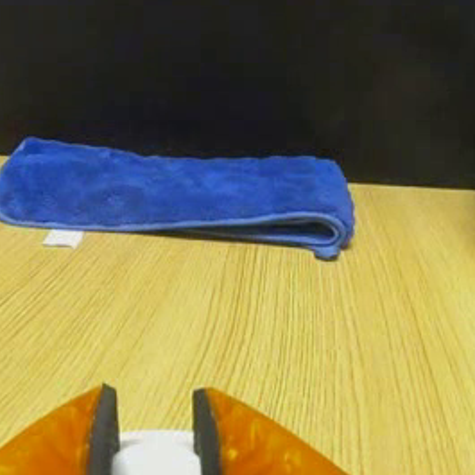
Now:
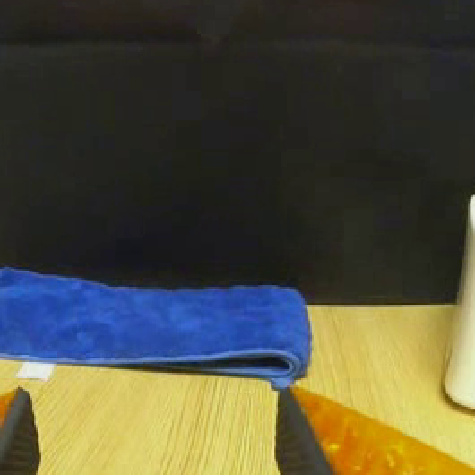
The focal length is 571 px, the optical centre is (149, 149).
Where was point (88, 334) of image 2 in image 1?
[120, 198]
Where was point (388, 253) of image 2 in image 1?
[428, 131]
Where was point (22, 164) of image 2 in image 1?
[50, 33]
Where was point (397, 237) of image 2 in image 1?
[438, 114]
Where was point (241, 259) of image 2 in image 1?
[278, 131]
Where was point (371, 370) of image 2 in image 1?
[417, 246]
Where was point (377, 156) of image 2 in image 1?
[421, 26]
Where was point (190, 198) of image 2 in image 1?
[227, 65]
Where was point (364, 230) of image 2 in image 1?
[407, 104]
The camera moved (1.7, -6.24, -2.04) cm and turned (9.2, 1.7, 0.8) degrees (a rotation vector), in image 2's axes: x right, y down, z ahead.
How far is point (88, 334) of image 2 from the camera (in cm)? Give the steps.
In image 1: (120, 198)
Lens distortion: too large to triangulate
Depth ≈ 49.2 cm
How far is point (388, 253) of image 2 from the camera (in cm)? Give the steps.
In image 1: (428, 131)
Lens distortion: too large to triangulate
Depth ≈ 54.2 cm
